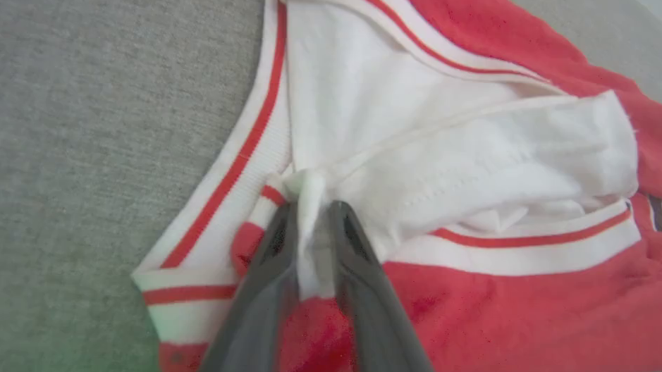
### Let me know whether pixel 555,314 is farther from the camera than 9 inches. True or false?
false

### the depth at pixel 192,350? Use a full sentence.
Pixel 192,350 has a depth from the camera of 3.1 inches.

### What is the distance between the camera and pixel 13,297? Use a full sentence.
Pixel 13,297 has a depth from the camera of 2.6 inches.

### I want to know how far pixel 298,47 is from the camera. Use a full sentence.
The depth of pixel 298,47 is 4.3 inches.

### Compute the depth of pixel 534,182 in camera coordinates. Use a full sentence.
Relative to the camera, pixel 534,182 sits at a depth of 4.5 inches.

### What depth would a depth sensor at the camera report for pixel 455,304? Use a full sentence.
The distance from the camera to pixel 455,304 comes out to 4.2 inches.

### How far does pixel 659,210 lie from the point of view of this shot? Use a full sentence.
The picture puts pixel 659,210 at a depth of 7.4 inches.

